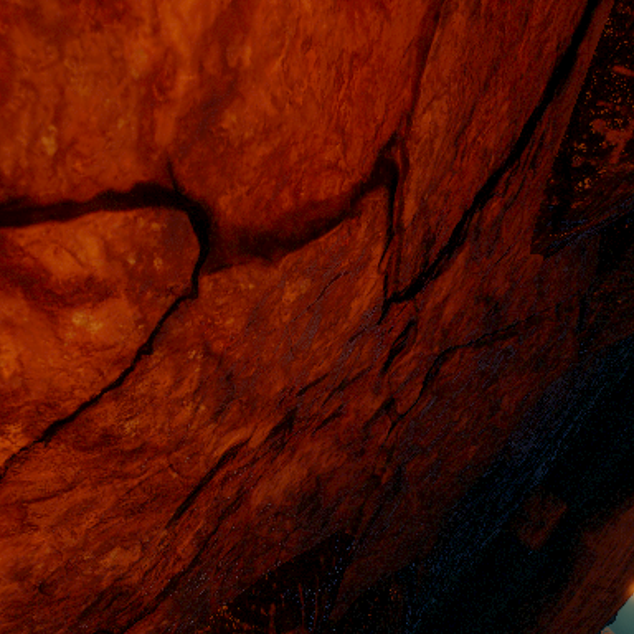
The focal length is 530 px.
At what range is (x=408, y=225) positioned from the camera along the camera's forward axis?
1464mm

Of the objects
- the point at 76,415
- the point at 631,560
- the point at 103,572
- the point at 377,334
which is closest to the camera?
the point at 76,415

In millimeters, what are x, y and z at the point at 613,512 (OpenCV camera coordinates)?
(1325, 905, 2493)

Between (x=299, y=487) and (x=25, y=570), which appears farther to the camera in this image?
(x=299, y=487)

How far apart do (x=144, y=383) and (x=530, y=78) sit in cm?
136

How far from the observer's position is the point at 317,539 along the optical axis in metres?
2.17

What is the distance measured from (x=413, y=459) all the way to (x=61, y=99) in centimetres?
213

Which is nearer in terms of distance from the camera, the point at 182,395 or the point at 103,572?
the point at 182,395

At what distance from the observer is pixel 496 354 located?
2.43 metres

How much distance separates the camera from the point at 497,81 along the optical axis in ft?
4.96

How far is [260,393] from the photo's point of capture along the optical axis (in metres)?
1.31

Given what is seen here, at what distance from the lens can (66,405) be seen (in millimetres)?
887

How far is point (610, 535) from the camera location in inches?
97.0

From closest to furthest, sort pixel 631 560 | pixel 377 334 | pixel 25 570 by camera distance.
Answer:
pixel 25 570
pixel 377 334
pixel 631 560

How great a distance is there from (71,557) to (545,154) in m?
1.88

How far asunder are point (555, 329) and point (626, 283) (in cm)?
43

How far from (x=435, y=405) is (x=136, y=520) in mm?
1463

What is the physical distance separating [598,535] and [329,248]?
215 cm

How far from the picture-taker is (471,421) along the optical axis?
261 centimetres

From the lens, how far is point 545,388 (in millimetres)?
2923

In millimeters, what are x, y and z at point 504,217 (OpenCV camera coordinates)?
(605, -314, 1913)

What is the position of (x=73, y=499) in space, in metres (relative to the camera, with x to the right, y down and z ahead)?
(-0.51, 0.38, 1.02)
